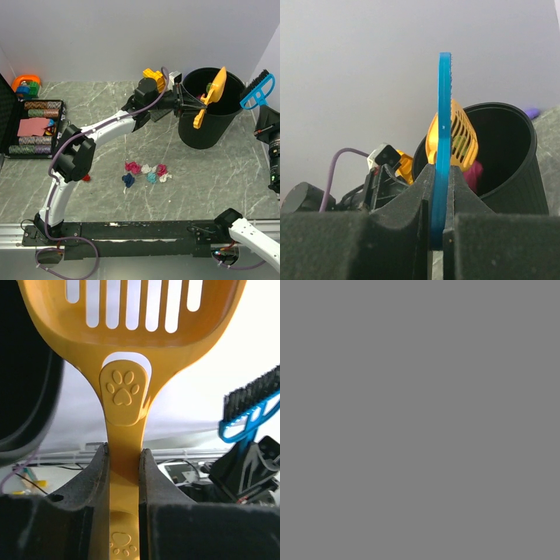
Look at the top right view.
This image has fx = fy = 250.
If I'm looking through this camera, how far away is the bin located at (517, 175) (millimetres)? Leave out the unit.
357
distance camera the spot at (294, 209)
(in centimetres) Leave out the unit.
38.0
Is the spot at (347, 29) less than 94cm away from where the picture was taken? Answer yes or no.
yes
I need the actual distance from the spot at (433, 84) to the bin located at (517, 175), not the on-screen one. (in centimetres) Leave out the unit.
44.3
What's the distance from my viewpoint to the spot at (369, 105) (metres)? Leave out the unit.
0.780
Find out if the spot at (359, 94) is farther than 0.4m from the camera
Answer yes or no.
yes
